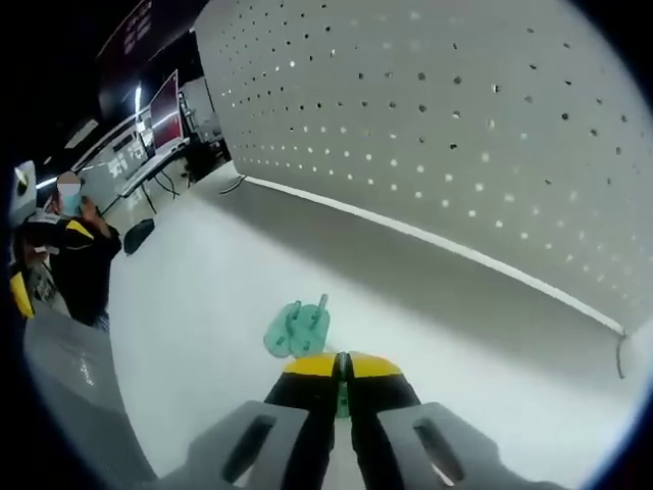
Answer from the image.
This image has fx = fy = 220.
The straight-line distance between the upright pegboard at (459, 123) and the white table at (204, 306) is 27.9 centimetres.
The camera sees point (513, 327) at a depth of 12.8 centimetres.
Of the two, the upright pegboard at (459, 123) and the white table at (204, 306), the one nearest the camera is the upright pegboard.
The Euclidean distance from point (479, 190) to point (291, 326) measures 18.0 centimetres.
The estimated depth of point (291, 326) from the camera is 15.7 centimetres.
In this image, the depth of point (468, 350) is roughly 12.7 centimetres.
